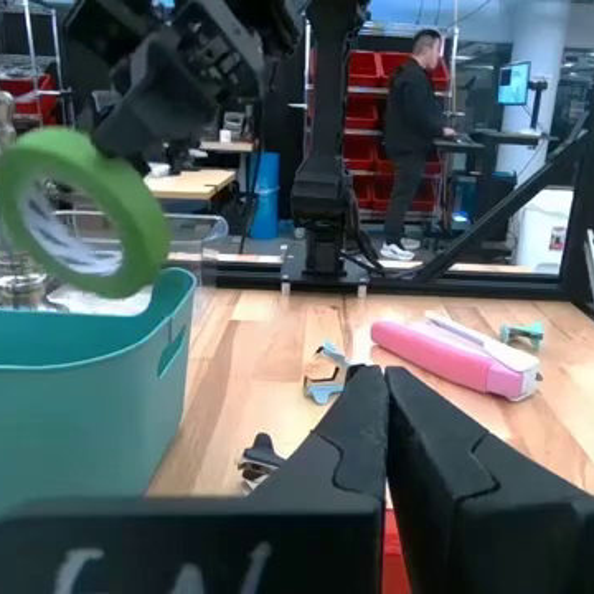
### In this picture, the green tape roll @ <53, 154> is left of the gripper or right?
left

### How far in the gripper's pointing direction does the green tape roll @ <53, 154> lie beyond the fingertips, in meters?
0.237 meters

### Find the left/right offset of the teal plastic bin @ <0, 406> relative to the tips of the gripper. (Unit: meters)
left: 0.178 meters

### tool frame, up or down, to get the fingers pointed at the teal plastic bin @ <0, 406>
down

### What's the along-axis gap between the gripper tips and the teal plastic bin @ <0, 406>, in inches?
5.2 inches

